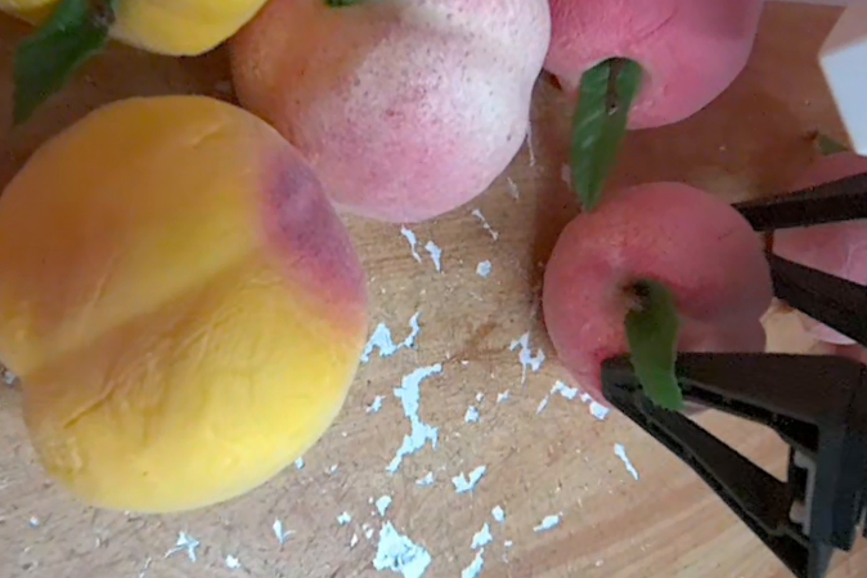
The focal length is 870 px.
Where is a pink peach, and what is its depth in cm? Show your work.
Position in the image: (660, 232)
Endpoints: (544, 308), (763, 251)
Apparent size = sqrt((763 - 544)^2 + (308 - 251)^2) = 226 px
Actual size ≈ 7.1 cm
Distance = focal length * actual size / apparent size = 870 * 7.1 / 226 = 27.3 cm
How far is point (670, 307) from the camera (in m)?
0.265
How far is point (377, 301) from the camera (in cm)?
26.6
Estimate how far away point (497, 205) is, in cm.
29.5
